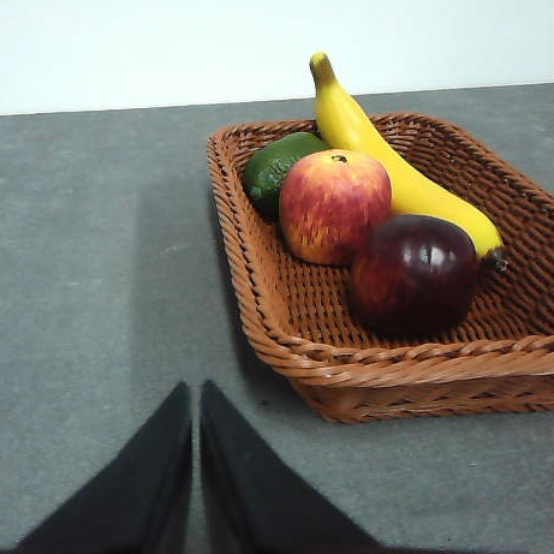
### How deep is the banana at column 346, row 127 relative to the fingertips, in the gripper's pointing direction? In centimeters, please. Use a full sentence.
The approach depth from the fingertips to the banana at column 346, row 127 is about 30.5 cm.

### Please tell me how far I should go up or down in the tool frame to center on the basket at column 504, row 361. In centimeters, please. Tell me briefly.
Move 3.5 cm down.

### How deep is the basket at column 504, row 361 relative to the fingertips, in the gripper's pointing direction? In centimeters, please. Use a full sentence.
The approach depth from the fingertips to the basket at column 504, row 361 is about 7.6 cm.

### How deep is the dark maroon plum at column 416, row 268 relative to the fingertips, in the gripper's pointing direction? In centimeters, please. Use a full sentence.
The approach depth from the fingertips to the dark maroon plum at column 416, row 268 is about 14.1 cm.

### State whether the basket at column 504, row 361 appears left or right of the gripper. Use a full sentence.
Compared with the jaws, the basket at column 504, row 361 is off to the right.

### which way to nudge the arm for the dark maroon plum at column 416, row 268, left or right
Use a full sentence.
Aligning the TCP with the dark maroon plum at column 416, row 268 requires a shift to the right.

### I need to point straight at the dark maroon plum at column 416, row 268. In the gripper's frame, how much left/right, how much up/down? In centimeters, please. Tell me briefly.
You'd move 10.4 cm right and 2.2 cm down.

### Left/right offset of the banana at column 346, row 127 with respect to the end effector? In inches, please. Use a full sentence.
Measured left/right from the fingertips, the banana at column 346, row 127 sits 4.3 in right.

